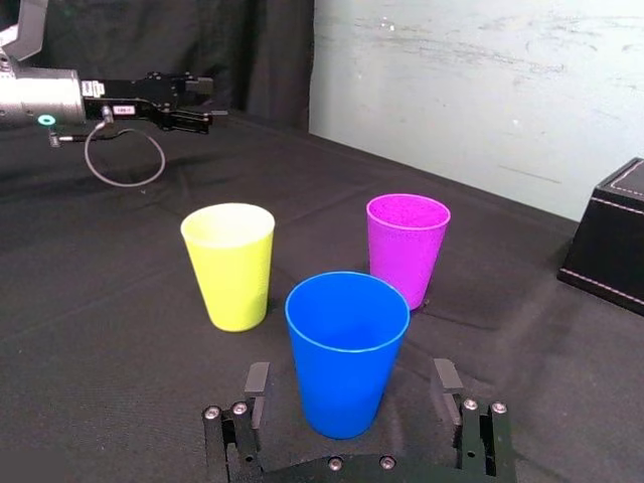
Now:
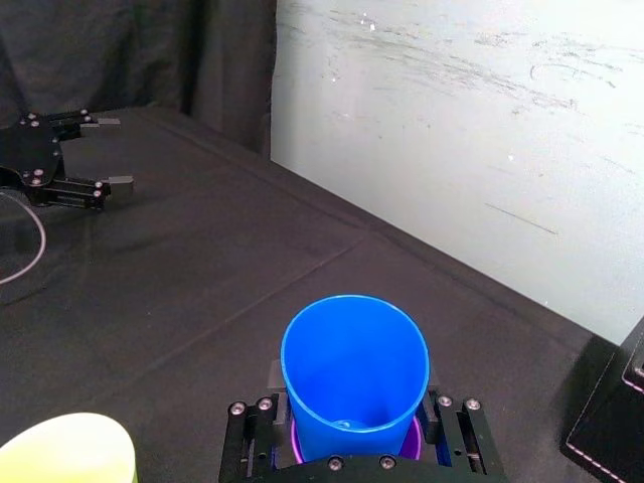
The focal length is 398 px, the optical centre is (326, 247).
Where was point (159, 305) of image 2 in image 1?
hidden
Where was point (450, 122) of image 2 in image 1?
[462, 98]
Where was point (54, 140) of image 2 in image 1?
[173, 87]
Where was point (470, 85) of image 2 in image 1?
[477, 64]
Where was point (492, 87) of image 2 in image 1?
[496, 64]
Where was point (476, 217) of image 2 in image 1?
[490, 179]
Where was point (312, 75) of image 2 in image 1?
[341, 75]
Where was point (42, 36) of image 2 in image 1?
[129, 47]
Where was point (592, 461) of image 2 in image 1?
[577, 275]
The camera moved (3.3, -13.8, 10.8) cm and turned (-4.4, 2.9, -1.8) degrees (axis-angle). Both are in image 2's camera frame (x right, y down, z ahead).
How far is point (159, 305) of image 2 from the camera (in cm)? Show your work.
In image 1: hidden, so can't triangulate
Estimated depth ≈ 35.9 cm
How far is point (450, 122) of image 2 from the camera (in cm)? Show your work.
In image 1: (462, 98)
Lens distortion: small
Without the rotation = (462, 98) rotated by (4.4, -2.9, 1.8) degrees = (449, 69)
Disparity in y = 69 - 122 = -53 px
Pixels from centre = 69 - 247 = -178 px
Depth = (focal length * move down - pixels from centre * move ahead) / disparity = (398 * (-13.8) - (-178) * 10.8) / (-53) = (-5492.4 - (-1922.4)) / (-53) = -3570 / (-53) = 67.4 cm
